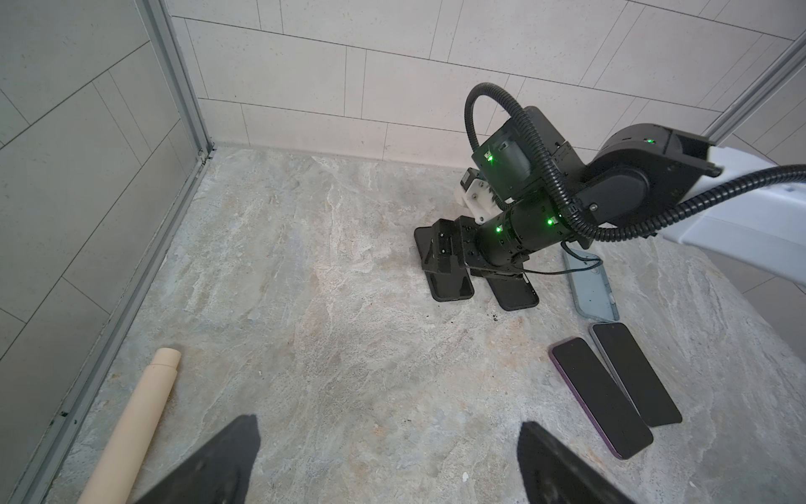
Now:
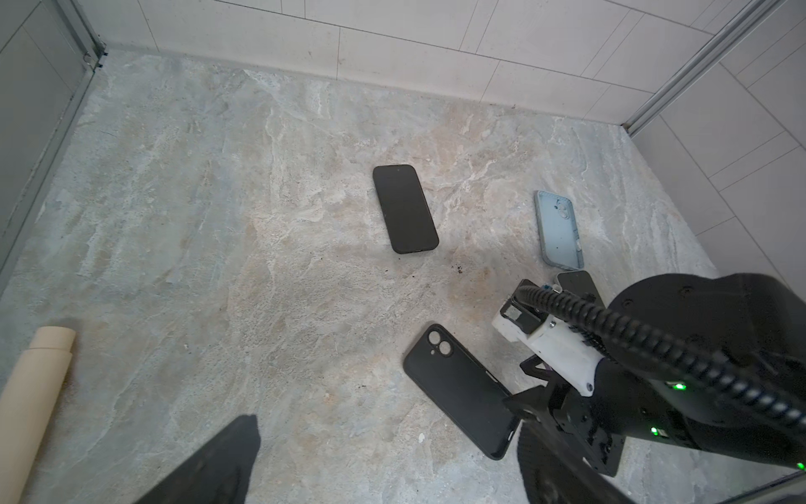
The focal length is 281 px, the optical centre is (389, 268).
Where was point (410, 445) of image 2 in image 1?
[454, 483]
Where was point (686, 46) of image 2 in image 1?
[695, 122]
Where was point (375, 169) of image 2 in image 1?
[416, 230]
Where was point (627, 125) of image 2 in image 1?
hidden
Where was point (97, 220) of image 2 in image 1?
[201, 269]
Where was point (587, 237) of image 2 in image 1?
[620, 291]
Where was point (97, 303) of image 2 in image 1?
[196, 333]
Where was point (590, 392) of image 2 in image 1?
moved
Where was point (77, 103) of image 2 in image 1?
[194, 184]
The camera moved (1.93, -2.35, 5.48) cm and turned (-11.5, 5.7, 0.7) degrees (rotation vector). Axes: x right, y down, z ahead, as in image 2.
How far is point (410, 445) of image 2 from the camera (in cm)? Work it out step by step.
Same point in image 1: (454, 483)
Lens distortion: small, but non-square pixels can throw off triangulation
Estimated depth ≈ 30.8 cm
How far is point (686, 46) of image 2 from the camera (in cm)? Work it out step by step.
Same point in image 1: (695, 122)
Lens distortion: small, but non-square pixels can throw off triangulation
Estimated depth ≈ 61.4 cm
